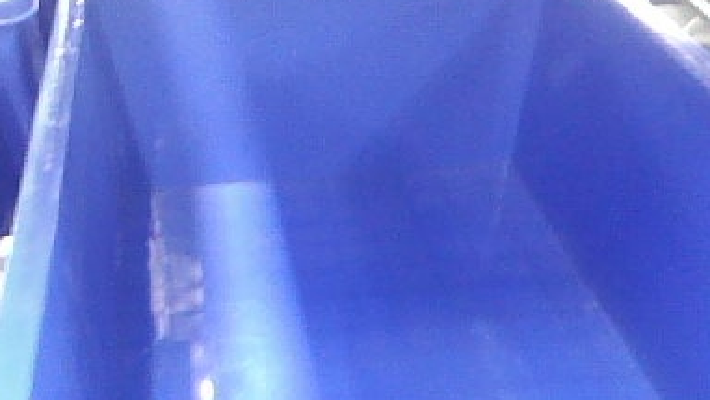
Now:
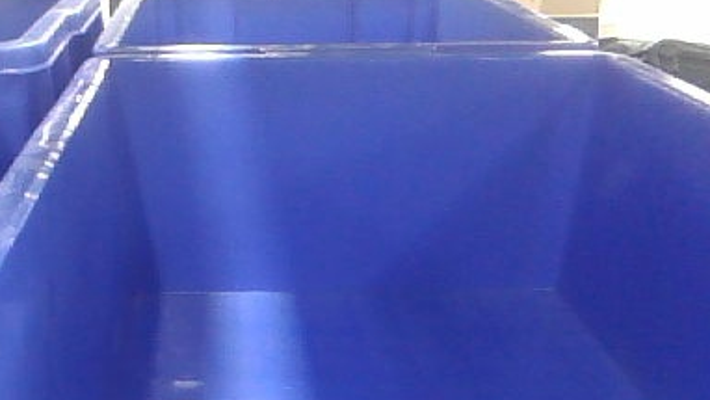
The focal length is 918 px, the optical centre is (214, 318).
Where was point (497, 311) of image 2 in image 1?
[457, 190]
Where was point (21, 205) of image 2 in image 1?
[48, 209]
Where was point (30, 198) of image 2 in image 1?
[54, 199]
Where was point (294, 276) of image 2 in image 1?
[272, 167]
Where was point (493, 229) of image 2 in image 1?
[453, 112]
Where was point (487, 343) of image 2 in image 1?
[448, 225]
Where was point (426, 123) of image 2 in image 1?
[389, 18]
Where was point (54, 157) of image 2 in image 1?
[63, 135]
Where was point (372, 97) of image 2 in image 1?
out of view
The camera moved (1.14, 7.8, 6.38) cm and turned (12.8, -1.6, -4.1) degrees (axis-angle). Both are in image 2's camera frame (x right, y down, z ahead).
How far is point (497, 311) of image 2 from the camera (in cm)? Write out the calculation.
In image 1: (457, 190)
Lens distortion: small
Corrected for the turn = (457, 190) rotated by (-12.8, 1.6, 4.1) degrees = (485, 414)
Shift in y = 414 - 311 = 103 px
Pixels from centre = 414 - 318 = 96 px
Depth = (focal length × move down - pixels from centre × move ahead) / shift = (918 × 7.8 - 96 × 6.38) / 103 = (7160.4 - 612.48) / 103 = 6547.92 / 103 = 63.6 cm
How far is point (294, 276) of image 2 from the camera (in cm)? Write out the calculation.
In image 1: (272, 167)
Lens distortion: small
Corrected for the turn = (272, 167) rotated by (-12.8, 1.6, 4.1) degrees = (300, 379)
Shift in y = 379 - 276 = 103 px
Pixels from centre = 379 - 318 = 61 px
Depth = (focal length × move down - pixels from centre × move ahead) / shift = (918 × 7.8 - 61 × 6.38) / 103 = (7160.4 - 389.18) / 103 = 6771.22 / 103 = 65.7 cm
